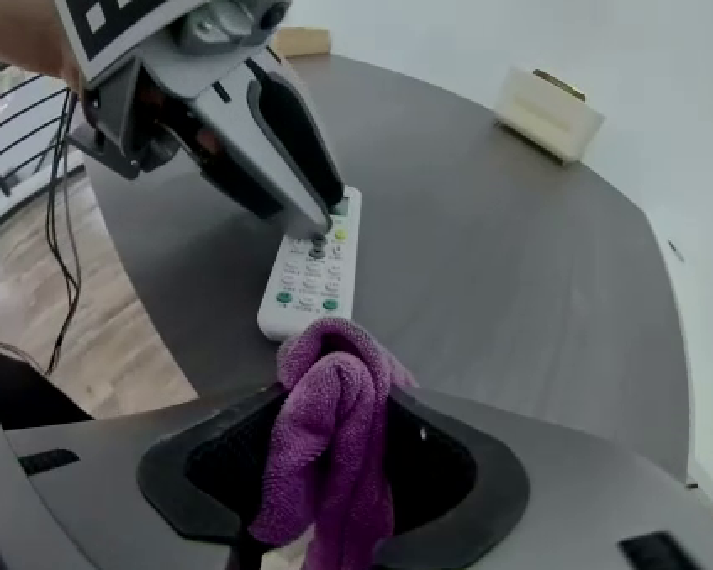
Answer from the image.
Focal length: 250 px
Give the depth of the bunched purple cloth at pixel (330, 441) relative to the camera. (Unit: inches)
3 inches or so.
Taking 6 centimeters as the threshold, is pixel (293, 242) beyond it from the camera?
yes
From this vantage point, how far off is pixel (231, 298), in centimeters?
Close to 15 centimeters.
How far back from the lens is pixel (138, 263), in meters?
I'd say 0.15 meters.
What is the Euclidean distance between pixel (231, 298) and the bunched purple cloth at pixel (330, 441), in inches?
Around 4 inches, point to point.
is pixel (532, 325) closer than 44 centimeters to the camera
yes
